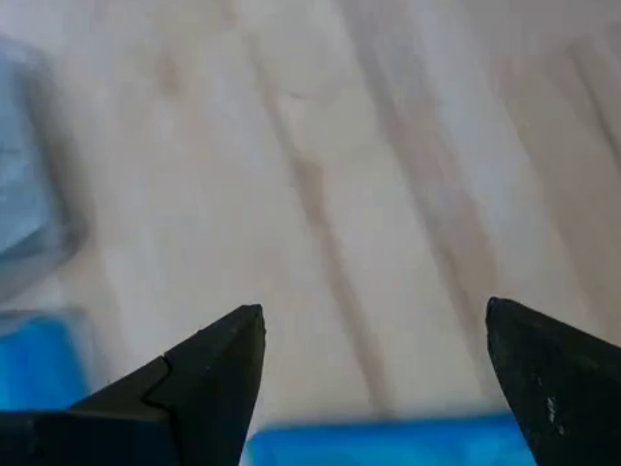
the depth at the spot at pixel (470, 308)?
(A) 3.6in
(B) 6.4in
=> B
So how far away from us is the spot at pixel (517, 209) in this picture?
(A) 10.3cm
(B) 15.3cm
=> B
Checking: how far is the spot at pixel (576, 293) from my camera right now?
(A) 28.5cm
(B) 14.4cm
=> B
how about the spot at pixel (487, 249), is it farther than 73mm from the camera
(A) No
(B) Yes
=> B
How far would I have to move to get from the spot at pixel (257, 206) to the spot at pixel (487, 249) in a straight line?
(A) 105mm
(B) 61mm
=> A
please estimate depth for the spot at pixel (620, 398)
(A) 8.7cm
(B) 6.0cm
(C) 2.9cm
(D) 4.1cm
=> B
